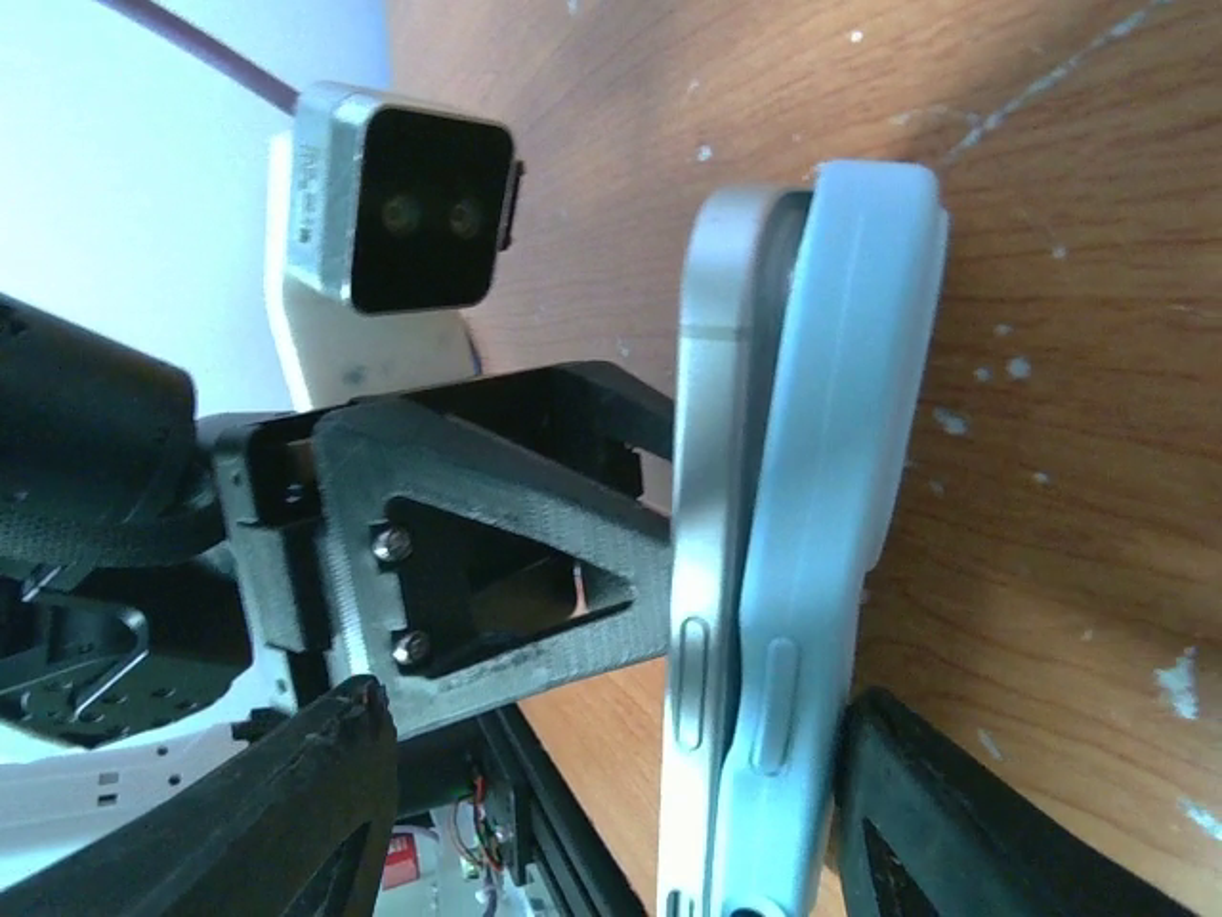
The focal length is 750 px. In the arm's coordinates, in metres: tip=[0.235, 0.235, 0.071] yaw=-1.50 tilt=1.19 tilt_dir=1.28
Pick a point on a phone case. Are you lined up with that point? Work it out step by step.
Phone case: pixel (850, 383)
Going straight down, the gripper lands at: (677, 697)
Offset right in the image ~ 0.019 m
Offset up in the image ~ 0.042 m
Image right, in the arm's axes = (cos(yaw), sin(yaw)) = (cos(-1.50), sin(-1.50)) = (0.071, -0.997)
Image up, in the arm's axes = (-sin(yaw), cos(yaw)) = (0.997, 0.071)
Move = offset right * image right + offset up * image up = 0.019 * (0.071, -0.997) + 0.042 * (0.997, 0.071) = (0.043, -0.016) m
Goal = tip + move = (0.235, 0.235) + (0.043, -0.016) = (0.278, 0.219) m
Distance to move = sqrt(0.043**2 + (-0.016)**2) = 0.046 m
Lined up (within 0.02 m)? 0.046 >= 0.02, so no
